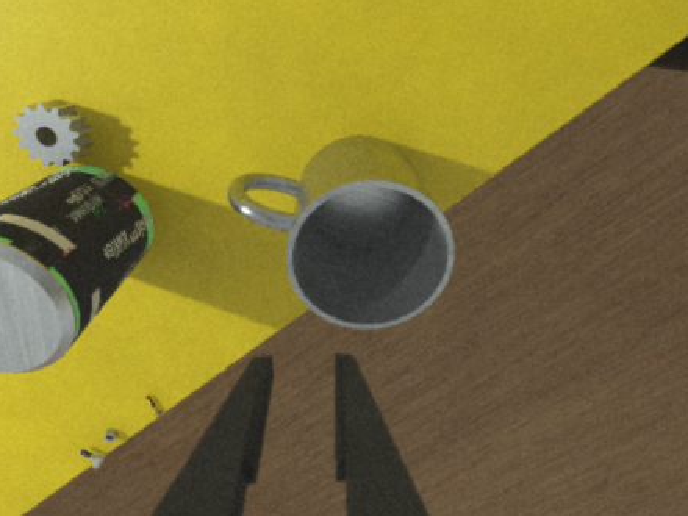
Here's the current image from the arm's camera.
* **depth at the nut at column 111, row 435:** 0.381 m
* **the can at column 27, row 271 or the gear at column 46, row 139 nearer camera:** the can
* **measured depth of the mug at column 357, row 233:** 0.299 m
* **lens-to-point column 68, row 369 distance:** 0.352 m
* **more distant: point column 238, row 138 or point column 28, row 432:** point column 28, row 432
